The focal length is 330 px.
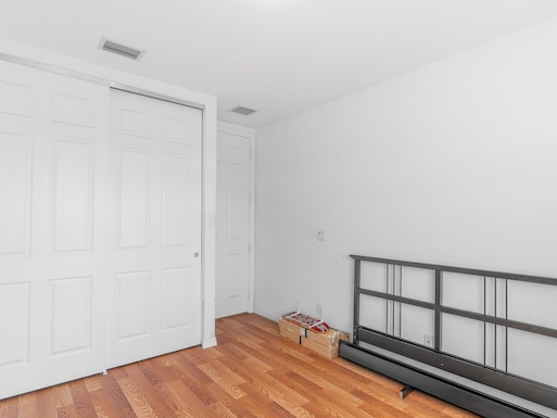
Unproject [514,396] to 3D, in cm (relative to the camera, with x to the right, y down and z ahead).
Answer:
(160, 127, 218)

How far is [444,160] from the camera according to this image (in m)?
2.60

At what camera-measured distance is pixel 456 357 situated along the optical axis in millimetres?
2389

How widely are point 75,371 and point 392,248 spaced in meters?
2.86

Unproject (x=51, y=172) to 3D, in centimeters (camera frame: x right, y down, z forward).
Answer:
(-176, -28, 256)

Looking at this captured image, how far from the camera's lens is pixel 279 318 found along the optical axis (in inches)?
161

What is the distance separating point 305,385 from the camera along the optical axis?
102 inches

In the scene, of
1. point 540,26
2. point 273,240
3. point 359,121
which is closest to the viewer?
point 540,26

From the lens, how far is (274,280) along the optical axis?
4.23m

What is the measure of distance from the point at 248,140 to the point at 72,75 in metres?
2.27

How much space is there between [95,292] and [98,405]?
86 cm

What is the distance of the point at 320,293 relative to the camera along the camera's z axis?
142 inches

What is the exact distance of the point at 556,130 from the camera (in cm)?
206

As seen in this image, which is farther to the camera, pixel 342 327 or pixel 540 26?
pixel 342 327

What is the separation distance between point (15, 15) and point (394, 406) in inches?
143

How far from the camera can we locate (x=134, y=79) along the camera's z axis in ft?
9.74

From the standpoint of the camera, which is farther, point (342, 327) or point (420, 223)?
point (342, 327)

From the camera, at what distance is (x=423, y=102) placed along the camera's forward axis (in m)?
2.74

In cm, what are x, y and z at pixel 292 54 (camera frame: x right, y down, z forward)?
(11, -120, 259)

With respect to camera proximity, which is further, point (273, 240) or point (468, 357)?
point (273, 240)

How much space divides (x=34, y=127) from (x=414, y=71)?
3065 mm

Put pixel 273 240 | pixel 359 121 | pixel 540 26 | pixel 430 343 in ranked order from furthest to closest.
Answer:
pixel 273 240, pixel 359 121, pixel 430 343, pixel 540 26

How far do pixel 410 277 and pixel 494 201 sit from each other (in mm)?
894
